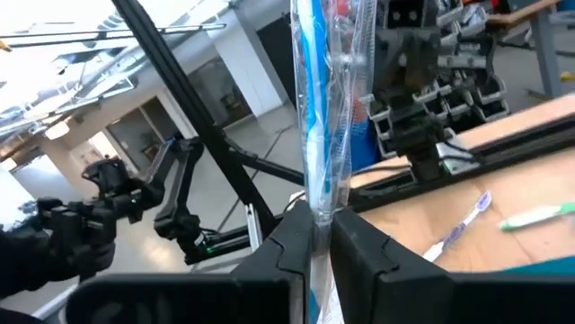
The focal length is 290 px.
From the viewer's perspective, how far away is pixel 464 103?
2.045 metres

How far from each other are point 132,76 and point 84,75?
2.349 feet

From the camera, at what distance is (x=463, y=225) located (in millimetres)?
445

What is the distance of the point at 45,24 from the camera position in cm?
350.4

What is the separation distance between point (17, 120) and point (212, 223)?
3916 millimetres

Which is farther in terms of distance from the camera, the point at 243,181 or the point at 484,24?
the point at 484,24

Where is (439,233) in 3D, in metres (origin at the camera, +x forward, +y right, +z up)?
(0.460, 0.241, -0.112)

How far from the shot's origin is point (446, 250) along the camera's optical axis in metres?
0.427

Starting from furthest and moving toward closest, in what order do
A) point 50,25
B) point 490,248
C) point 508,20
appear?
1. point 50,25
2. point 508,20
3. point 490,248

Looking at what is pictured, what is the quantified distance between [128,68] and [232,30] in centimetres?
196.5

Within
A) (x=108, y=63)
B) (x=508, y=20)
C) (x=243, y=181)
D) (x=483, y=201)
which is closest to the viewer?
(x=483, y=201)

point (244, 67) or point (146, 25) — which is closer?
point (146, 25)

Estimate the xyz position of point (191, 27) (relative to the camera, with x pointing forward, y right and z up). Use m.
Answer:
(4.957, -1.668, 2.338)

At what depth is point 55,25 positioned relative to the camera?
11.647ft

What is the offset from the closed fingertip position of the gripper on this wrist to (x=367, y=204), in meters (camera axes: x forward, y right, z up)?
(0.492, 0.152, -0.067)

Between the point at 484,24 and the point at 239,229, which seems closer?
the point at 239,229

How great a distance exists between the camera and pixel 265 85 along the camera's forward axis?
544.2cm

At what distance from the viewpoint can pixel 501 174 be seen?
0.507 meters

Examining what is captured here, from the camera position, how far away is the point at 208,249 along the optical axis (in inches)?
30.95

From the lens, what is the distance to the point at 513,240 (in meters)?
0.387

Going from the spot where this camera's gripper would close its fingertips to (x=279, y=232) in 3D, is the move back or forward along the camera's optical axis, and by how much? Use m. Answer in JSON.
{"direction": "back", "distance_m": 0.031}

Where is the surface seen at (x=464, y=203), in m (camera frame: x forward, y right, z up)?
(0.490, 0.298, -0.069)

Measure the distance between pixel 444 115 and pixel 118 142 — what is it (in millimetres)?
5146

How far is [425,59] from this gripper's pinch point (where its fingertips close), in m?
0.285

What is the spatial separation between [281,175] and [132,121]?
17.439 feet

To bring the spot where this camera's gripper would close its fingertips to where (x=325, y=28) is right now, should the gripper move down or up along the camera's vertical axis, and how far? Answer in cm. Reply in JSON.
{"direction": "up", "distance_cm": 6.0}

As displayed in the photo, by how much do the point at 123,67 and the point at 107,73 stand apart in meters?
0.303
